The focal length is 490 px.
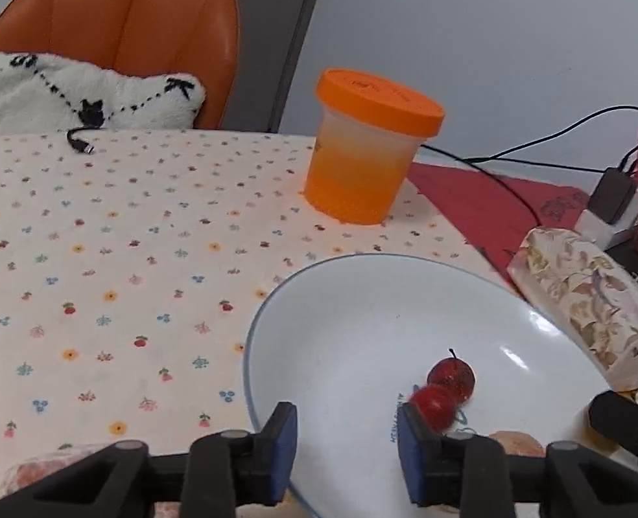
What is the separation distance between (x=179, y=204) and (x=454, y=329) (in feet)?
0.694

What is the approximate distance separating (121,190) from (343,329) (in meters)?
0.205

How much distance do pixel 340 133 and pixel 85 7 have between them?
666mm

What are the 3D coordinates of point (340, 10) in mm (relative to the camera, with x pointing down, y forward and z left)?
(-828, 1454, -58)

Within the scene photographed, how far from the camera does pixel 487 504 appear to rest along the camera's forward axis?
2.75 inches

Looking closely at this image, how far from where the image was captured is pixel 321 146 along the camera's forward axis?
376mm

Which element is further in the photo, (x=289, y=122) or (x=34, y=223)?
(x=289, y=122)

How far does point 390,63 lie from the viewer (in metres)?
1.262

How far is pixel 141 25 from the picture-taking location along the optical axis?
0.748 metres

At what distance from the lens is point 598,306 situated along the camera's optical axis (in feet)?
0.972

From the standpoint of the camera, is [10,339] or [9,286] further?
[9,286]

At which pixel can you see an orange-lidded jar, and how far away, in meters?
[366,147], 0.354 meters

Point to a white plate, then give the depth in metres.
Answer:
(354, 315), 0.261 metres

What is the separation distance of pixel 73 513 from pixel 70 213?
282 millimetres

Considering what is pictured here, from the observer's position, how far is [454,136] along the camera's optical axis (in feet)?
3.542

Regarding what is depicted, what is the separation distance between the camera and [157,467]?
9.2 cm

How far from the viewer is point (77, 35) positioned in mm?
719

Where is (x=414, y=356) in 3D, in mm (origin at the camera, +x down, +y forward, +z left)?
(54, 263, -53)

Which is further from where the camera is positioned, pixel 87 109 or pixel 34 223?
pixel 87 109
